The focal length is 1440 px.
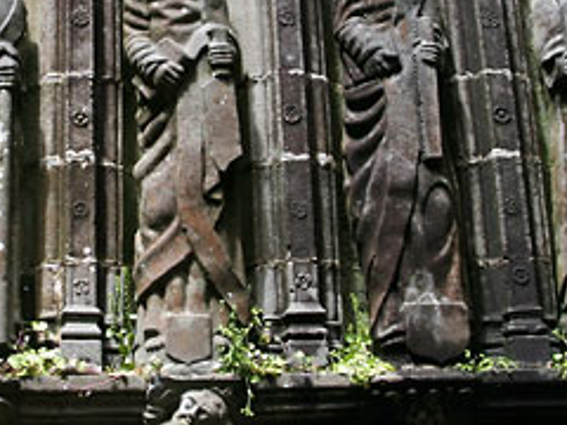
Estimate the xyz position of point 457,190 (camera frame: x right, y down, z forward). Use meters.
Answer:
(0.87, -0.12, 7.45)

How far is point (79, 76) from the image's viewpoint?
7.25m

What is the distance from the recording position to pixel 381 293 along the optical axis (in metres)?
7.09

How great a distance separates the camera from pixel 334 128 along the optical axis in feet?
24.8

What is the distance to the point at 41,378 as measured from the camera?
6599 millimetres

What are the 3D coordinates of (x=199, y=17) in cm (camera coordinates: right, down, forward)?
(-43, -100, 739)

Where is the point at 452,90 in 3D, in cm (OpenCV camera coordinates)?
(87, -64, 767)

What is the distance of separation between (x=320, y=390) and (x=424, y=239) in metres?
0.94

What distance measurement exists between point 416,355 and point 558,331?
0.78 metres

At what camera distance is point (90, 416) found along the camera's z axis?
662 centimetres

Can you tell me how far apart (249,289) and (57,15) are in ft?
5.70

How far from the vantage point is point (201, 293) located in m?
6.90

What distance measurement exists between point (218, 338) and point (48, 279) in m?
0.90

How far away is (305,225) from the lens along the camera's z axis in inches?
283

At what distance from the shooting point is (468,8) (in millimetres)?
7814

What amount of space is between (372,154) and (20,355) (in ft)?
6.64

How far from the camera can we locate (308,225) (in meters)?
7.19

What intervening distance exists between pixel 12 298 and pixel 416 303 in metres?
1.93
